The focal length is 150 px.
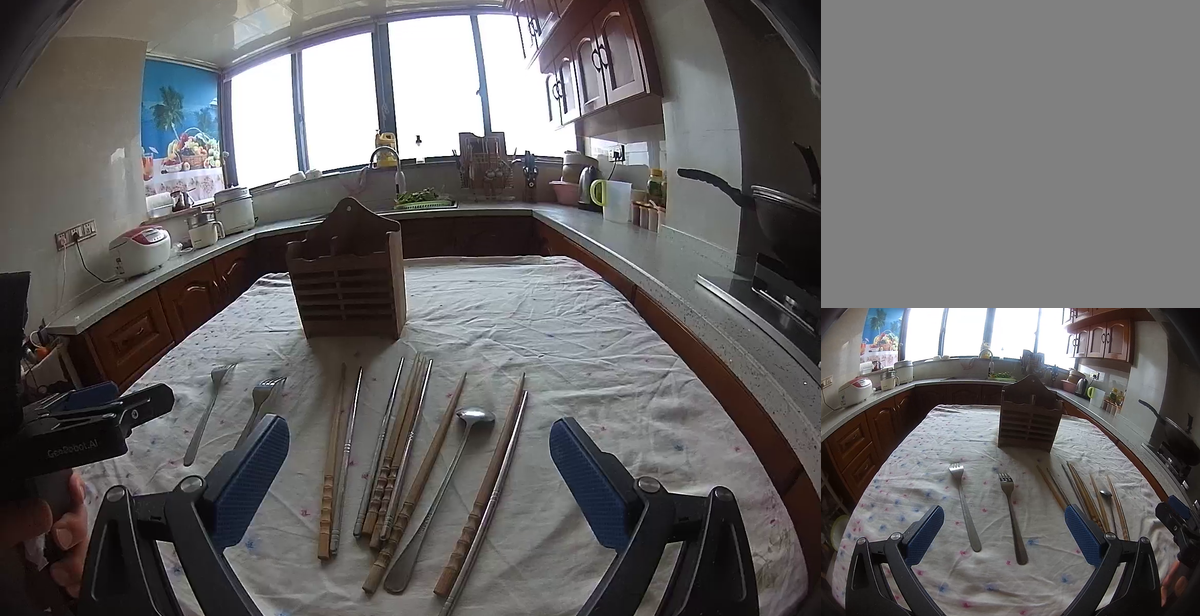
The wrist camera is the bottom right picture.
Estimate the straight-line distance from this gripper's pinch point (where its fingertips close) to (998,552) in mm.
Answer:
89

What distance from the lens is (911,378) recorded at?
1331 millimetres

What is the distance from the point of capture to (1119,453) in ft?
1.437

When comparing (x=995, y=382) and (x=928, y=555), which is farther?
(x=995, y=382)

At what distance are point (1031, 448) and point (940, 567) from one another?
33.9 centimetres

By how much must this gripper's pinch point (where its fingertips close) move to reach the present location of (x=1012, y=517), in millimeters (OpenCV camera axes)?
(14, 47, 83)

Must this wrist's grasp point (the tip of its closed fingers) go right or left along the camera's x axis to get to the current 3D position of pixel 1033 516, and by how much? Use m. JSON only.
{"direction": "right", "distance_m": 0.048}

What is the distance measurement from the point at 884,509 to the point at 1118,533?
421mm

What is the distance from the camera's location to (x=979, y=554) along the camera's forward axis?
6.28 inches

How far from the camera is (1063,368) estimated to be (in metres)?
1.686

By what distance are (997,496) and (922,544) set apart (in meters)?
0.179

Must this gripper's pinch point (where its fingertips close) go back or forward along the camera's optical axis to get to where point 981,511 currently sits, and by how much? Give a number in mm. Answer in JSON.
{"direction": "forward", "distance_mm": 85}

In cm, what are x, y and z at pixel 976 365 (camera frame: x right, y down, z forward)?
(-33.5, -124.4, 152.2)

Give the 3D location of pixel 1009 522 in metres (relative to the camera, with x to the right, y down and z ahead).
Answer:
(0.009, 0.088, 0.205)

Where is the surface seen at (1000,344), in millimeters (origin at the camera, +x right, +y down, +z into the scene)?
(-35, -1620, 1506)

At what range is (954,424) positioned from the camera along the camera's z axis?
459 mm

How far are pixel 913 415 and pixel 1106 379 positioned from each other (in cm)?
212.4

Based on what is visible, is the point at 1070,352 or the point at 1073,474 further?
the point at 1070,352

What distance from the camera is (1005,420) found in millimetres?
331

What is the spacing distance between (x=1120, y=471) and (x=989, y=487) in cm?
39.9

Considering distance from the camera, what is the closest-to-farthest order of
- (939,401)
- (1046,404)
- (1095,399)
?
(1046,404) → (1095,399) → (939,401)

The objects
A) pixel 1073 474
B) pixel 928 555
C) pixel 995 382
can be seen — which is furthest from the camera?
pixel 995 382

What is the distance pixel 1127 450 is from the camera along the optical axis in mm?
463

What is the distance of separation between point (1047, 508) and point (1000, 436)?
0.678ft

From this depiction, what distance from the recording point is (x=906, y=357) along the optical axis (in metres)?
1.451

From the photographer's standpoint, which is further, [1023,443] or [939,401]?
[939,401]

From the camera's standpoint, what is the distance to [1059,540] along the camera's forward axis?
0.184m
